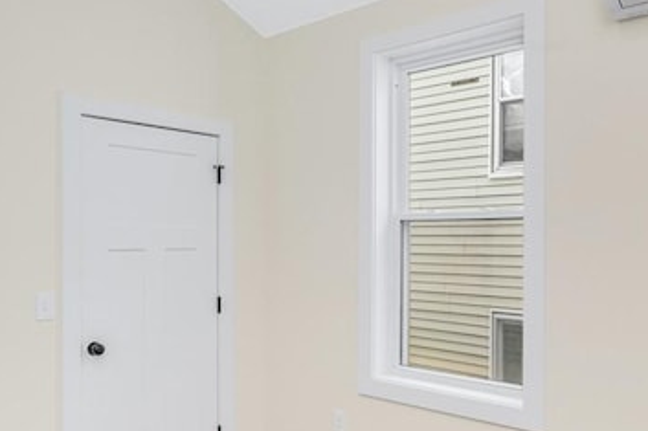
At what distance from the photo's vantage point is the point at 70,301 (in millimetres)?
2941

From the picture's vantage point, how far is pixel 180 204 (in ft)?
11.0

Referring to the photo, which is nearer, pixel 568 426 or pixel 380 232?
pixel 568 426

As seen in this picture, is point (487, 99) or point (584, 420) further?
point (487, 99)

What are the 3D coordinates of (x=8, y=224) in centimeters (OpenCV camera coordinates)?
(-132, 4, 278)

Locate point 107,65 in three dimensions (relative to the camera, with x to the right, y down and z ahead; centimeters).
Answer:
(-102, -72, 309)

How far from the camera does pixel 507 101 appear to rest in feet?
9.26

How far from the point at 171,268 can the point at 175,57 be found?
110 centimetres

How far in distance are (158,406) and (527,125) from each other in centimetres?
227

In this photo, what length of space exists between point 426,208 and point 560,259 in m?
0.89

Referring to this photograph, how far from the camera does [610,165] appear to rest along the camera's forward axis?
7.42ft

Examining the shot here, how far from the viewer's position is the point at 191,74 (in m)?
3.41

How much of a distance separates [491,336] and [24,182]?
7.12ft

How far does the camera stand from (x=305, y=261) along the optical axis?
3.52 metres

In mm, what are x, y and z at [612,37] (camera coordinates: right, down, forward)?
(1103, -681, 2272)

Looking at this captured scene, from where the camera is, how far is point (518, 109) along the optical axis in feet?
9.13

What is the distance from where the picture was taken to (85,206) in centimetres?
300

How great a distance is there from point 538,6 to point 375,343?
1771 millimetres

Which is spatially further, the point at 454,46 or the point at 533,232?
the point at 454,46

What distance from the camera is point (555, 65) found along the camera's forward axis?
2424mm

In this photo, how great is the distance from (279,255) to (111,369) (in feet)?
3.52
